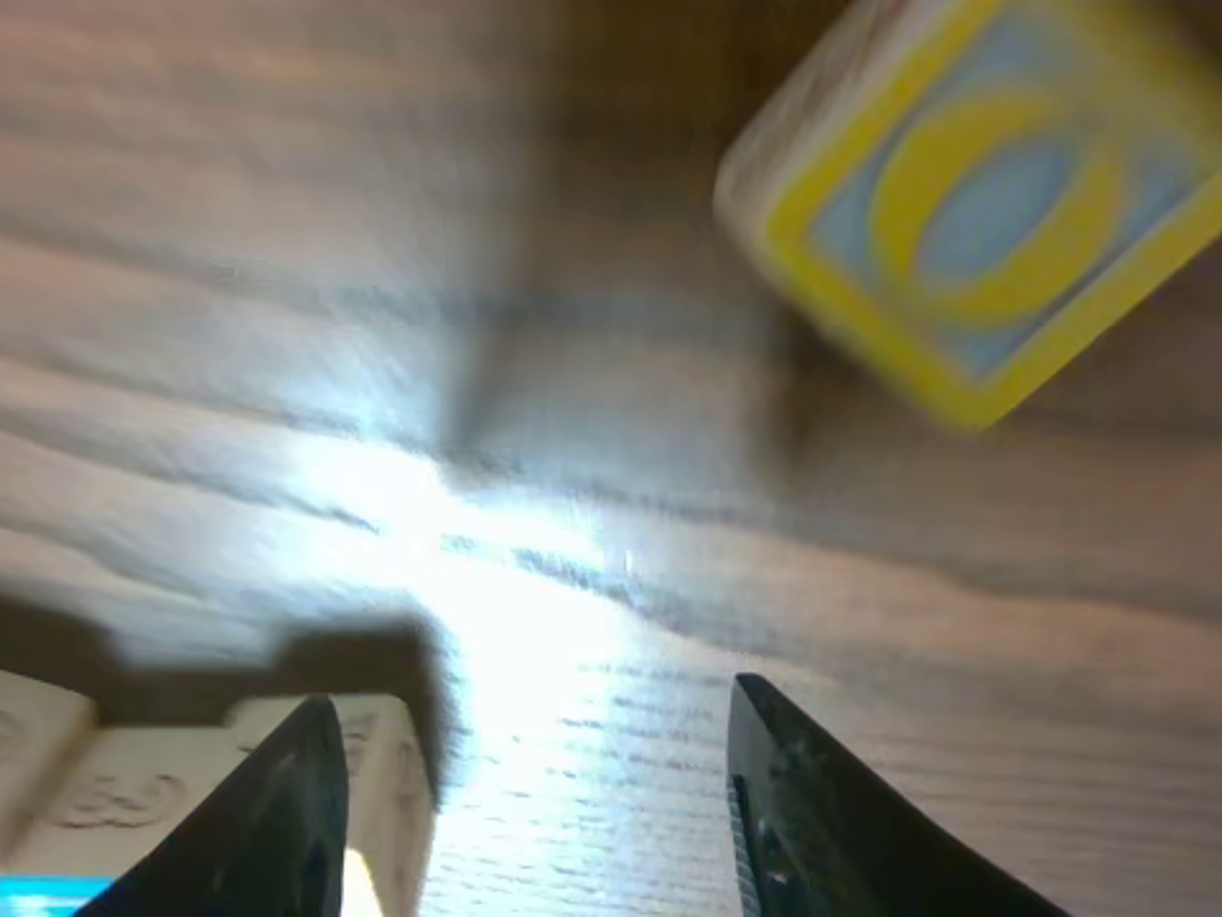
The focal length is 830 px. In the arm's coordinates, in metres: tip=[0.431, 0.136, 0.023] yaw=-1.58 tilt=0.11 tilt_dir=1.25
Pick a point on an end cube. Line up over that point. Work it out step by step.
End cube: at (400, 762)
Spot straight below the gripper: (536, 601)
Gap right in the picture ≈ -0.021 m
Gap up in the picture ≈ -0.027 m
Picture right, in the arm's axes = (cos(yaw), sin(yaw)) = (cos(-1.58), sin(-1.58)) = (-0.009, -1.000)
Picture up, in the arm's axes = (-sin(yaw), cos(yaw)) = (1.000, -0.009)
Move = gap right · picture right + gap up · picture up = -0.021 · (-0.009, -1.000) + (-0.027) · (1.000, -0.009) = (-0.027, 0.021) m
New position = tip + move = (0.431, 0.136) + (-0.027, 0.021) = (0.404, 0.157) m
Distance to move = √((-0.027)² + 0.021²) = 0.034 m
Already lined up (within 0.02 m)? 0.034 ≥ 0.02, so no
